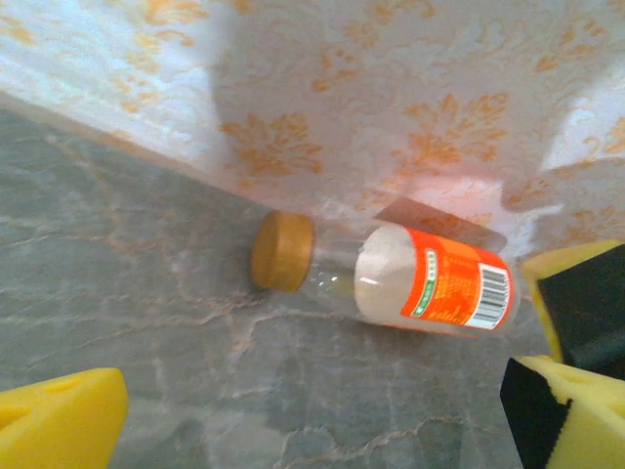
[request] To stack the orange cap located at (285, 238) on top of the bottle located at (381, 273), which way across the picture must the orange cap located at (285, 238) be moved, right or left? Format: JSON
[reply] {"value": "right"}
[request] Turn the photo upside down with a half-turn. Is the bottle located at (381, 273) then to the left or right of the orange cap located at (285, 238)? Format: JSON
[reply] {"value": "left"}
